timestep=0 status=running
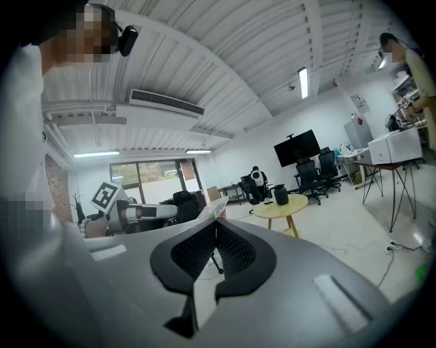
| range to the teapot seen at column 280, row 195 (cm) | 95 |
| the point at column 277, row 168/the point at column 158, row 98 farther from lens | point at column 277, row 168 |
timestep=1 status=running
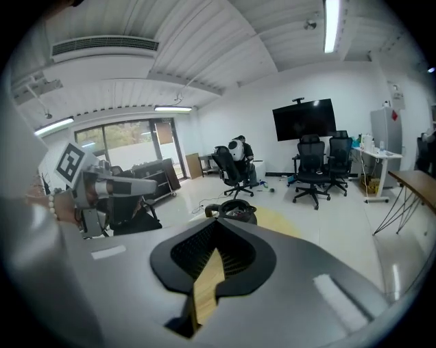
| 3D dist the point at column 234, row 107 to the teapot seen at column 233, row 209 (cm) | 340 |
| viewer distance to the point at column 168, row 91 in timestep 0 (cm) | 149 |
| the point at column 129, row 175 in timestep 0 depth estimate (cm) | 304 |
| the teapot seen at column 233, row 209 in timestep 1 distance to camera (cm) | 31 |
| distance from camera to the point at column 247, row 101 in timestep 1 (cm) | 255 |
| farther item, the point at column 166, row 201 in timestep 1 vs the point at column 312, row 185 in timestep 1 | point at column 166, row 201 in timestep 1 |
